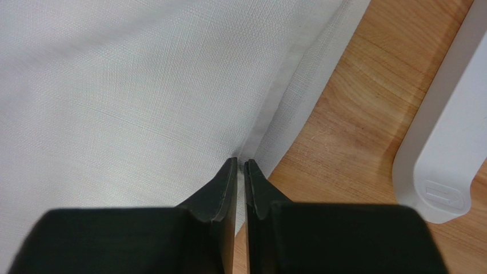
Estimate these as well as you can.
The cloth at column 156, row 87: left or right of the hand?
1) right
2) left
2
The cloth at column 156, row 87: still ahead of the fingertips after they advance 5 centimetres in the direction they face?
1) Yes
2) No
2
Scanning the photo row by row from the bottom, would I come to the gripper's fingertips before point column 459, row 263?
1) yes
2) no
2
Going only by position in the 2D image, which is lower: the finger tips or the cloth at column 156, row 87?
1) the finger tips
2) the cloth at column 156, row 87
1
